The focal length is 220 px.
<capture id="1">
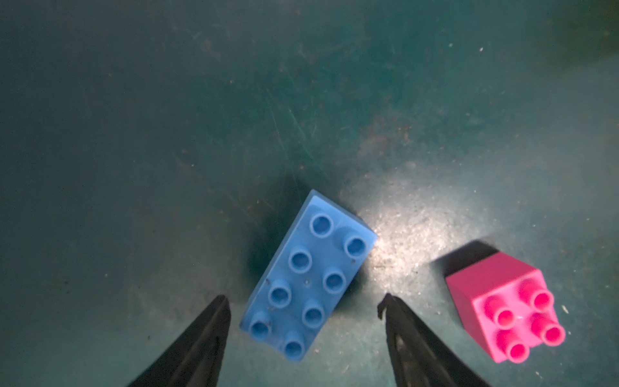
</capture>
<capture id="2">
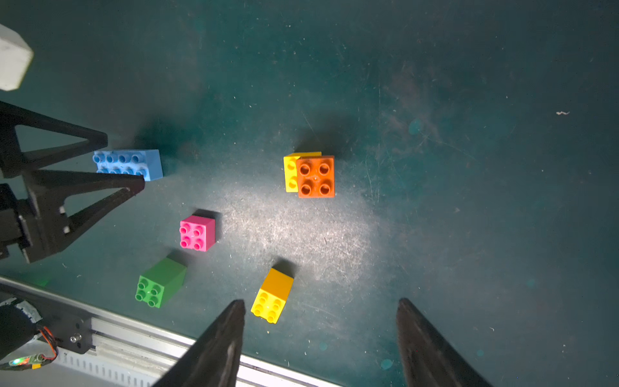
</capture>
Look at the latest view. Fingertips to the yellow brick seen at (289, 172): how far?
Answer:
~13.1 centimeters
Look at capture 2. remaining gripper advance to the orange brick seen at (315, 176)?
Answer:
~10.7 centimeters
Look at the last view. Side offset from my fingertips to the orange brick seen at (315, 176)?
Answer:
Right 0.1 centimeters
